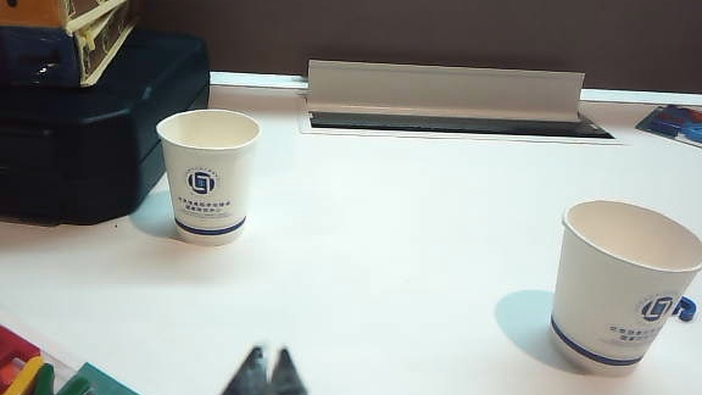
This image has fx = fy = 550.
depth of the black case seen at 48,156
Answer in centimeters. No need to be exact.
40cm
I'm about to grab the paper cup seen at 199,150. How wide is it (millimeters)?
57mm
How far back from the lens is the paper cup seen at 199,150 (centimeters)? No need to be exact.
37cm
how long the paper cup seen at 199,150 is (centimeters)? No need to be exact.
10cm
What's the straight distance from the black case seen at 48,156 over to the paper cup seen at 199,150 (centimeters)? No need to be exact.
12cm
